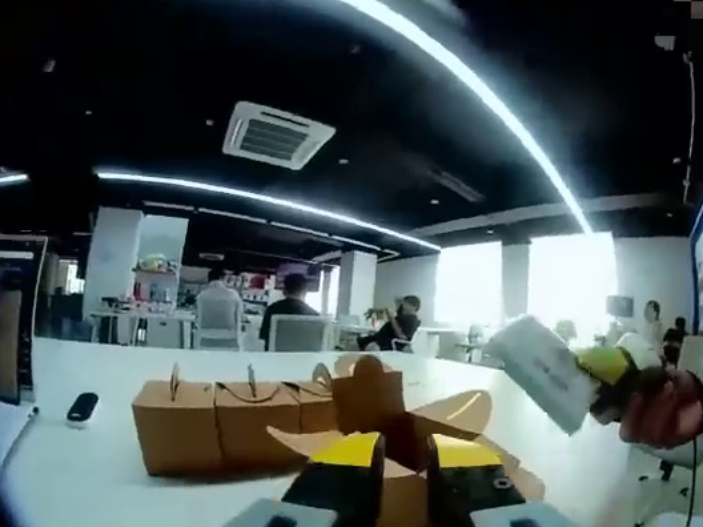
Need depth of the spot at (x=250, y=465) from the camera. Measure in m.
about 0.244 m

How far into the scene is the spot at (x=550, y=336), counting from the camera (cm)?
about 16.0 cm

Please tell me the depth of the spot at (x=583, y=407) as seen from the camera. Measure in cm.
about 12.7 cm

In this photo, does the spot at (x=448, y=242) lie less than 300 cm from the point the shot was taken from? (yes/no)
no

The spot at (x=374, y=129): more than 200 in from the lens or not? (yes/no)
no

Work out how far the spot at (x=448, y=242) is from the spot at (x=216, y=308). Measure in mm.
about 4368 mm

